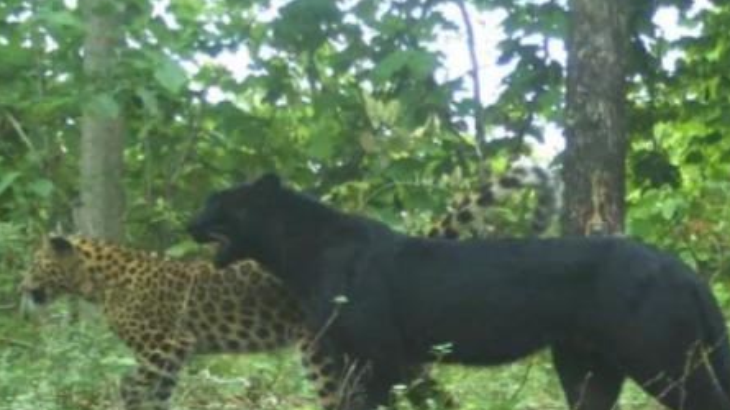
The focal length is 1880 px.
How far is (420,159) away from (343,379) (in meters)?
5.03

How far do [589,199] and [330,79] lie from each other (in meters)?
2.42

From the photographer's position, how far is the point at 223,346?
9.29 m

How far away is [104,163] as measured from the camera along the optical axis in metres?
12.6

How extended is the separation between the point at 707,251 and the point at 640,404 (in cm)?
353

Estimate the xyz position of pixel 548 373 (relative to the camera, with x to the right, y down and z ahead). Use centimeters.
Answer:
(98, 90, 1001)

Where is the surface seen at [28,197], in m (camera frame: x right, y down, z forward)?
(-2.20, -0.05, 12.57)

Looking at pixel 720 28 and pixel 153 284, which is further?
pixel 720 28

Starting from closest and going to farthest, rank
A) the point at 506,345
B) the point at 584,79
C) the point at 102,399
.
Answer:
the point at 102,399
the point at 506,345
the point at 584,79

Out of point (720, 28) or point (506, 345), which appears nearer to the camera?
point (506, 345)

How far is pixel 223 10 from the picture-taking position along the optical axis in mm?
15369

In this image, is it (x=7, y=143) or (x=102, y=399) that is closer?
(x=102, y=399)

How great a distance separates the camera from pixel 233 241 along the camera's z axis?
9216 millimetres

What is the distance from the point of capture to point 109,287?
9664 mm

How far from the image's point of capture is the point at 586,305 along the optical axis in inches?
310

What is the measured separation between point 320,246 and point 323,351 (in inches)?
21.3

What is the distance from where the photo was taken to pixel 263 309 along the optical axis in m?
9.27

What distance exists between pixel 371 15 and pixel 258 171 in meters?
1.35

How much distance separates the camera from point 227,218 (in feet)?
30.3

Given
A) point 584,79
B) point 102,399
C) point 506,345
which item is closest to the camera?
point 102,399

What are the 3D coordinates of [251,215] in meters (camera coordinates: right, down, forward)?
(-0.54, 0.05, 9.12)

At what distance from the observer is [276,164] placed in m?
13.3

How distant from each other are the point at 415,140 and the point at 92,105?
310 cm
